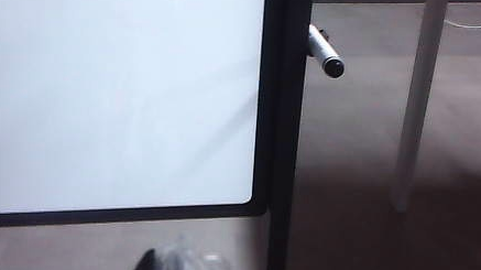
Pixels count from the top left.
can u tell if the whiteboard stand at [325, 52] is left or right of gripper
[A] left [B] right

[B]

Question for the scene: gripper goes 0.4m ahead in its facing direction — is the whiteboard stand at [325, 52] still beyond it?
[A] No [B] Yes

[A]

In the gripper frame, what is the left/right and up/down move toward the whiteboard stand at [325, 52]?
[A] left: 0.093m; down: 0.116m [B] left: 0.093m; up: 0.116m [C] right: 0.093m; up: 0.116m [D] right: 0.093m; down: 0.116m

[D]

